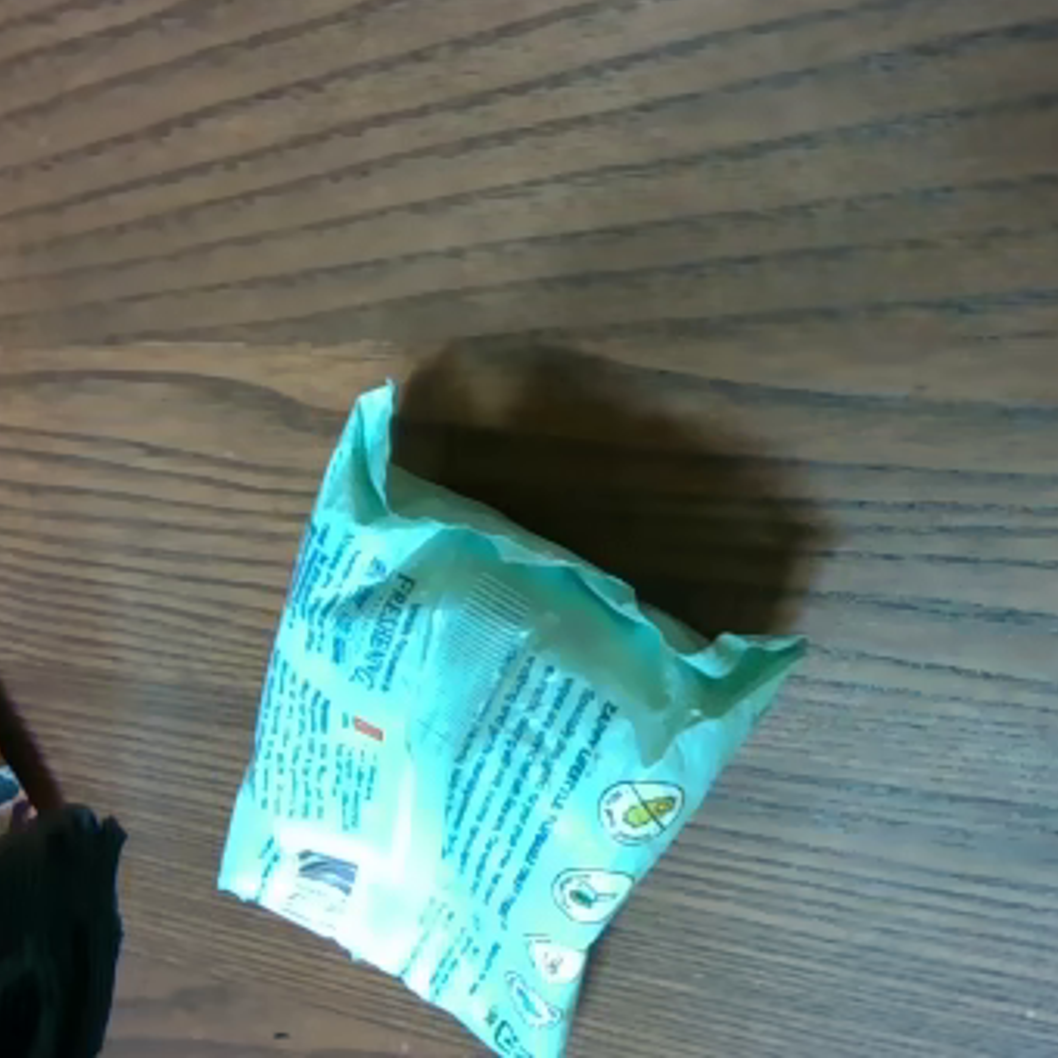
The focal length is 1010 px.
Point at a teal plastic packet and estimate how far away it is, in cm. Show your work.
Pixel: (505, 720)
Edges: (282, 623), (662, 853)
Apparent size = √((662 − 282)² + (853 − 623)²) = 444 px
True size ≈ 6.7 cm
Distance = focal length × true size ÷ apparent size = 1010 × 6.7 ÷ 444 = 15.2 cm
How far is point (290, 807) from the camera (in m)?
0.179
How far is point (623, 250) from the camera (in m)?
0.142
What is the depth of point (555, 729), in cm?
13.9
